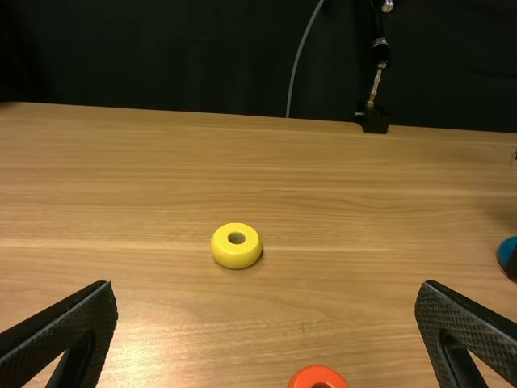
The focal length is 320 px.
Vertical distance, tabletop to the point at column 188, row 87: 2.3 cm
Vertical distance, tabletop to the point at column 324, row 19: 16.9 cm
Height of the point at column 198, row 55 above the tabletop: 8.6 cm
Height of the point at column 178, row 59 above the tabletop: 7.6 cm
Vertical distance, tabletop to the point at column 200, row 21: 14.6 cm
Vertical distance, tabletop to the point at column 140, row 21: 13.7 cm
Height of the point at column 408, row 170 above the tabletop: 0.0 cm
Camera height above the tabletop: 22.4 cm
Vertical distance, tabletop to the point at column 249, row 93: 2.0 cm
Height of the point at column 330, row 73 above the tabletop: 7.3 cm
